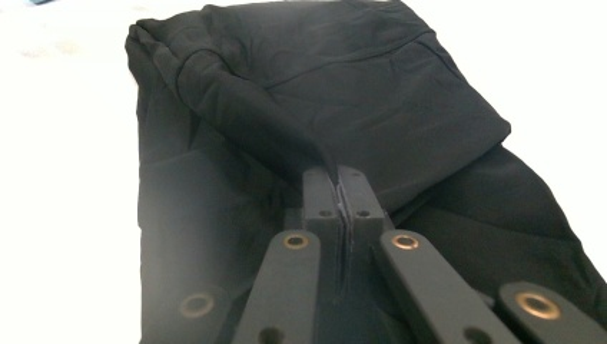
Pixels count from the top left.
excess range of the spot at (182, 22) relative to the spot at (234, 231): 11.0 cm
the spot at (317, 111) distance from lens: 20.3 cm
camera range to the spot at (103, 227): 15.7 cm
